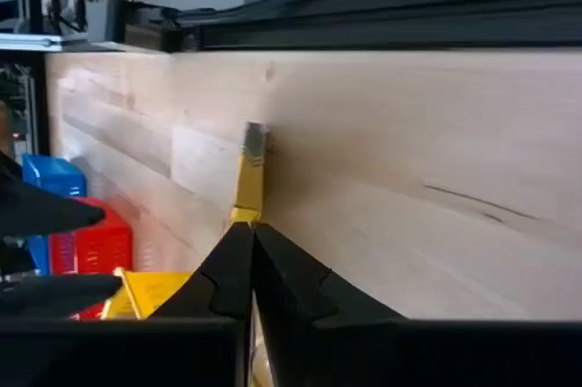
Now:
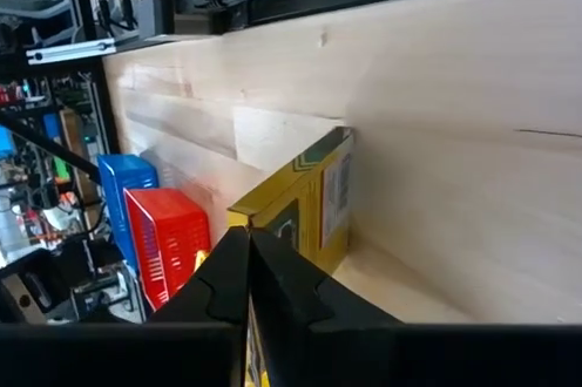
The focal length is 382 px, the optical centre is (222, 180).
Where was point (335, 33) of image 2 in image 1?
[279, 72]
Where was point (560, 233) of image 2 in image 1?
[452, 284]
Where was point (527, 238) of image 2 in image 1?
[425, 286]
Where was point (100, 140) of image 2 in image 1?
[29, 139]
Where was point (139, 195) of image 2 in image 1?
hidden
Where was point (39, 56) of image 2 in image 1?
out of view
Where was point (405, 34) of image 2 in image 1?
[341, 84]
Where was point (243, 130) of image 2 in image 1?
[180, 151]
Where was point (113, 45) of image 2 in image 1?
[59, 43]
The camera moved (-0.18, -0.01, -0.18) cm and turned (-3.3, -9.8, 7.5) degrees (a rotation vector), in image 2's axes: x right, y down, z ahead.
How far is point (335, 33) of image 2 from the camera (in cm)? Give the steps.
Match in image 1: (279, 72)
Lens distortion: small
Corrected for the turn = (279, 72) rotated by (3.3, 9.8, -7.5) degrees = (333, 32)
Shift in x = 333 - 335 = -2 px, too small to triangulate
Estimated depth ≈ 18.9 cm
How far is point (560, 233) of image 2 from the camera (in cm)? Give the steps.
Match in image 1: (452, 284)
Lens distortion: small
Corrected for the turn = (452, 284) rotated by (3.3, 9.8, -7.5) degrees = (561, 234)
Shift in x = 561 - 560 = 1 px, too small to triangulate
Estimated depth ≈ 12.3 cm
